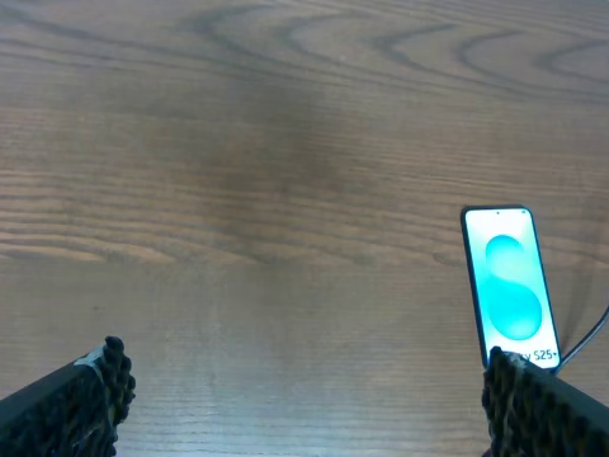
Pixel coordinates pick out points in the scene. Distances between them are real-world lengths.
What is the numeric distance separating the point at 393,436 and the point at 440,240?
18.4cm

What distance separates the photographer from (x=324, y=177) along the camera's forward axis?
0.406 m

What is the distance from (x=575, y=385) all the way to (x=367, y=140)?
310mm

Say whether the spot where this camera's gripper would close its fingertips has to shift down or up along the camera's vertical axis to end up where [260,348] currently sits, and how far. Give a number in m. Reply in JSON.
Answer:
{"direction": "down", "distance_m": 0.070}

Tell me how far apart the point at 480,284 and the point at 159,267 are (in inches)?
11.71

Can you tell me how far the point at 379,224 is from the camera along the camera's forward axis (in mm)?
401

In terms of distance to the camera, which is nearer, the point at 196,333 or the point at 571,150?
the point at 196,333

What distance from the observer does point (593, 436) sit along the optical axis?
0.218ft

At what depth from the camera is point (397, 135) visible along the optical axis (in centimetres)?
42.9

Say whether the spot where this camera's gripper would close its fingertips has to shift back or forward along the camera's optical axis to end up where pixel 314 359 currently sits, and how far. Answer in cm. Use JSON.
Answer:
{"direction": "forward", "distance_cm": 26.5}

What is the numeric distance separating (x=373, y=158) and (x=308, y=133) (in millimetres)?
70

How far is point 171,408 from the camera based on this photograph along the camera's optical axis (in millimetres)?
336

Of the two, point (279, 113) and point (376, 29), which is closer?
point (279, 113)

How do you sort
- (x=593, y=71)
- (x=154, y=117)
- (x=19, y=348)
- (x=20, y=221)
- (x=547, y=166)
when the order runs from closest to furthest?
(x=19, y=348)
(x=20, y=221)
(x=154, y=117)
(x=547, y=166)
(x=593, y=71)

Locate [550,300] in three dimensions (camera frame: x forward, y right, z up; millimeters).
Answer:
(399, 242, -71)

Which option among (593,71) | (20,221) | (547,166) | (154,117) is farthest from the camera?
(593,71)

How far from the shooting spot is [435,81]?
0.453 meters

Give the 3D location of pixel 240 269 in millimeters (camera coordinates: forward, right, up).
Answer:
(372, -57, -37)

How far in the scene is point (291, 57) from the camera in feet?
1.435

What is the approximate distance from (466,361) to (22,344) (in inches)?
15.01

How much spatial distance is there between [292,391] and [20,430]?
0.305 m

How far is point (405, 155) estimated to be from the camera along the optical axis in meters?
0.424

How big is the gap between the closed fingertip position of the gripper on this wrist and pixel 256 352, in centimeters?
27.4

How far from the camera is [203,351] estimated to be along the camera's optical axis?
0.351 metres

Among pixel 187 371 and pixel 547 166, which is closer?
pixel 187 371

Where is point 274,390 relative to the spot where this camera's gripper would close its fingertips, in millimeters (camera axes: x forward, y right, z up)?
(255, -26, -104)

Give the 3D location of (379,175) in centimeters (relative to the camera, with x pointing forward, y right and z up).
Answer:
(41.4, 7.6, 5.3)
